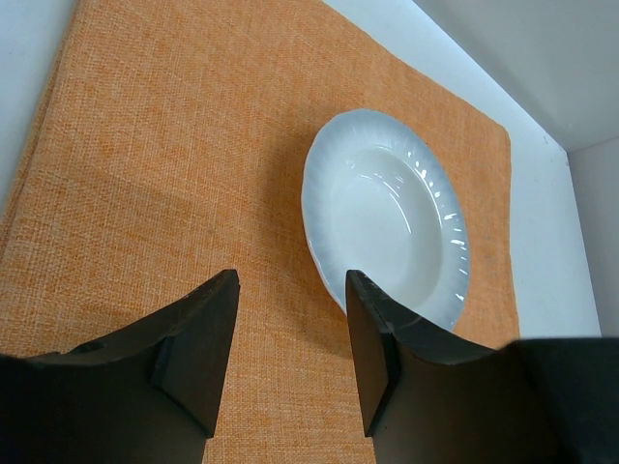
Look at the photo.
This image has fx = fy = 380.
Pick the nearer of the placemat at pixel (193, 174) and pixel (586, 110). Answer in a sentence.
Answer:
Of the two, the placemat at pixel (193, 174) and pixel (586, 110), the one nearest the camera is the placemat at pixel (193, 174).
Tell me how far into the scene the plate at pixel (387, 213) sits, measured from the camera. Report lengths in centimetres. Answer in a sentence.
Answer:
The depth of the plate at pixel (387, 213) is 31 cm.
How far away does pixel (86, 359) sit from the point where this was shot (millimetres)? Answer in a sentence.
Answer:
Pixel (86, 359) lies at roughly 63 mm from the camera.
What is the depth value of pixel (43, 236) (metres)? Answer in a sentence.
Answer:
Pixel (43, 236) is at a depth of 0.16 m.
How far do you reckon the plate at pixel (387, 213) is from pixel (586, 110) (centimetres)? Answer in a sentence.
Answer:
Pixel (586, 110) lies at a distance from the plate at pixel (387, 213) of about 61 cm.
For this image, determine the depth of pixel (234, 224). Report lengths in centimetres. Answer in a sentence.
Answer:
From the lens, pixel (234, 224) is about 23 cm away.
